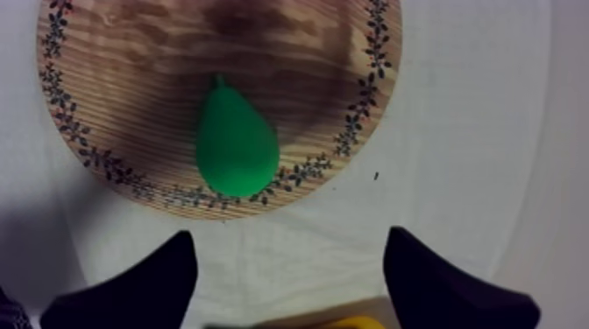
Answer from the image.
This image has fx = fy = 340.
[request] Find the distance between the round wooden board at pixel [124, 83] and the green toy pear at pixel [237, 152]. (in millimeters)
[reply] 112 mm
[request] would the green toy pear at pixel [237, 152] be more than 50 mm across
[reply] yes
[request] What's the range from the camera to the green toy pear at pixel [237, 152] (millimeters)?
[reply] 220 mm
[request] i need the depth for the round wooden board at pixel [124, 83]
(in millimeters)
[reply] 233 mm
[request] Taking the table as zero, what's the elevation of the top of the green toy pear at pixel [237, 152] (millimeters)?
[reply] 57 mm
